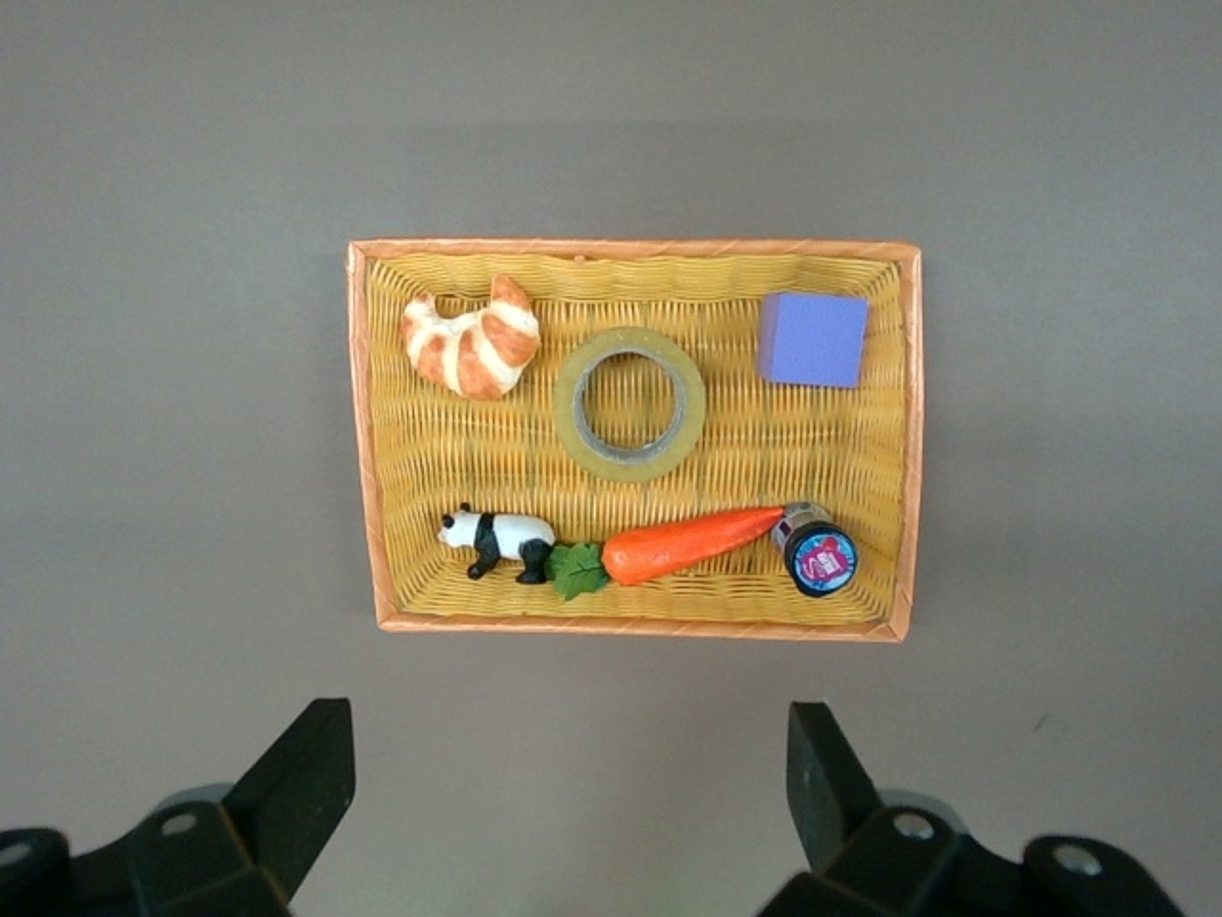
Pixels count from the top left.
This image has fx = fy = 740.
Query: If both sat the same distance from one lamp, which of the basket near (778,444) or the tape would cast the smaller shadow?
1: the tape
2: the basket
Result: 1
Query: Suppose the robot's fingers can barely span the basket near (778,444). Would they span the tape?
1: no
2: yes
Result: 2
